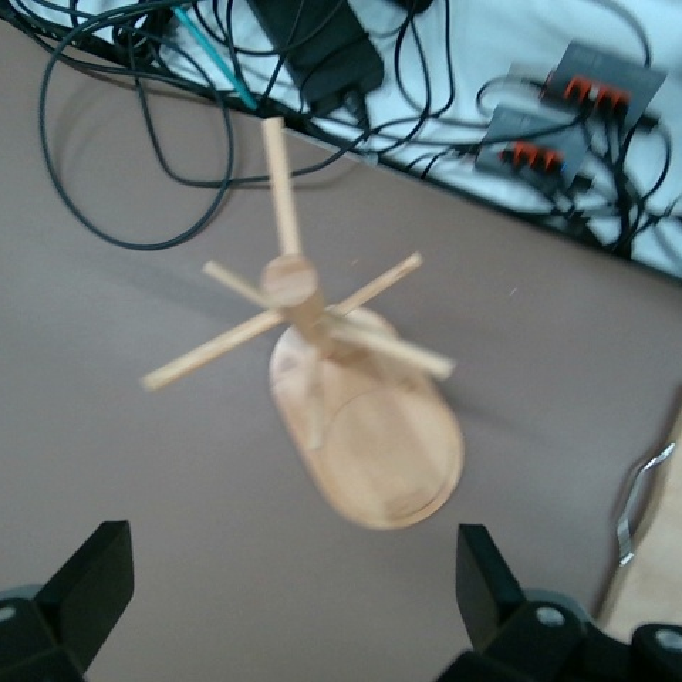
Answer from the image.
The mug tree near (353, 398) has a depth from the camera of 0.519 metres.
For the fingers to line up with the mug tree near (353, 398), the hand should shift 0.033 metres right.
